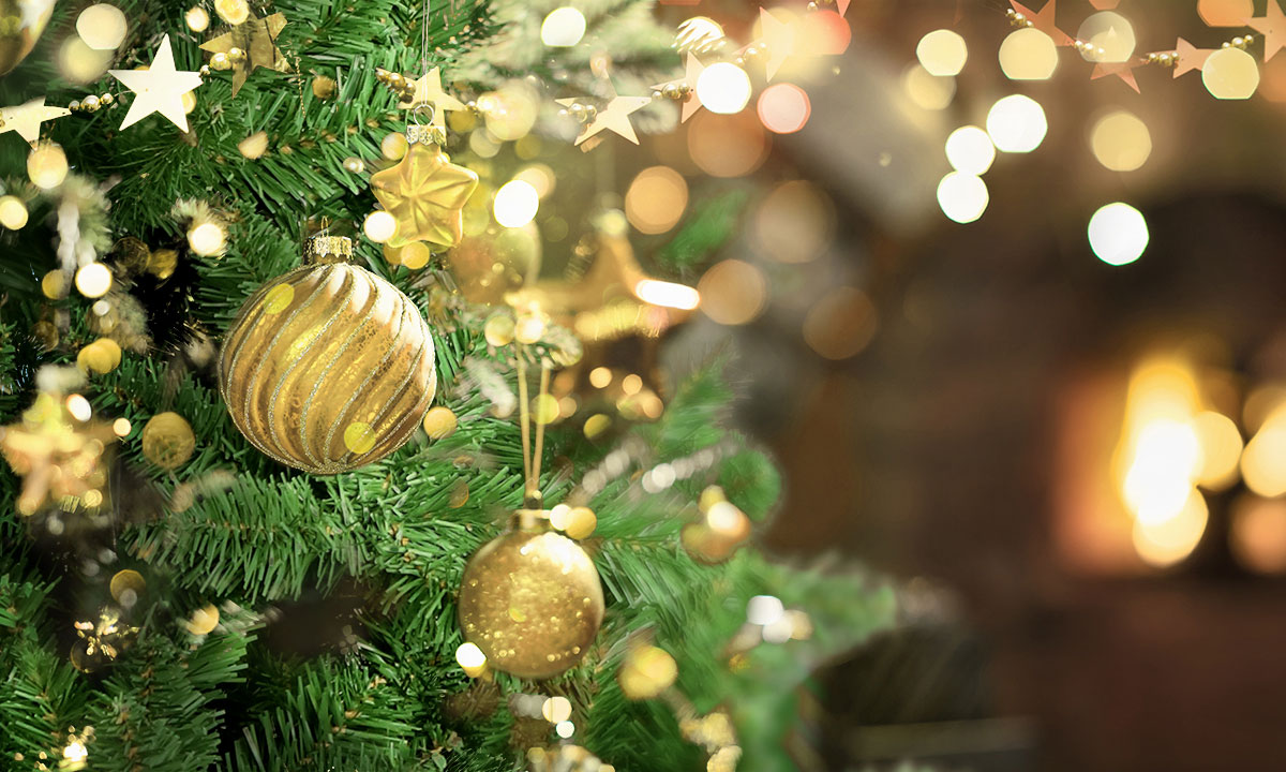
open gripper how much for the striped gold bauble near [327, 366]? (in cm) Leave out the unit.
7.5
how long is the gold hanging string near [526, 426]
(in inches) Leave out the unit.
2.7
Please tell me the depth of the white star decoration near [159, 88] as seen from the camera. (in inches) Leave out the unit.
16.2
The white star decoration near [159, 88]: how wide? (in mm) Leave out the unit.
34
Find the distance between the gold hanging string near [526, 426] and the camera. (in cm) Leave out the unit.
48.8
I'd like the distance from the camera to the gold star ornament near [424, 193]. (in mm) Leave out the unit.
411
